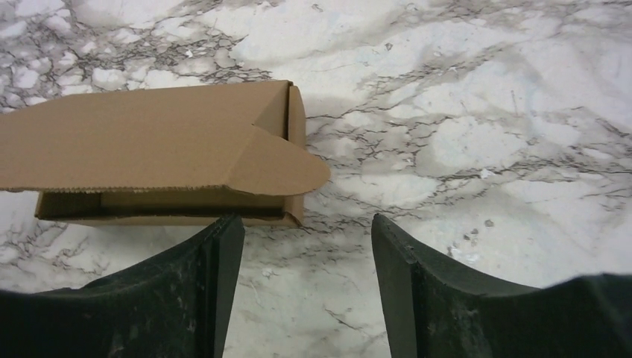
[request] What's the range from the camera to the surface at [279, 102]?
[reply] around 7.9 inches
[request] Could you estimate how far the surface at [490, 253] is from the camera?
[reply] around 8.8 inches
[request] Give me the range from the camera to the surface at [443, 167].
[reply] around 9.6 inches
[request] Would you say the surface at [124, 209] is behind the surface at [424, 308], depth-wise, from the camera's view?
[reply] yes
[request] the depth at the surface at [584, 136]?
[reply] around 9.3 inches
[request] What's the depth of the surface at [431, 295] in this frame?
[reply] around 2.8 inches
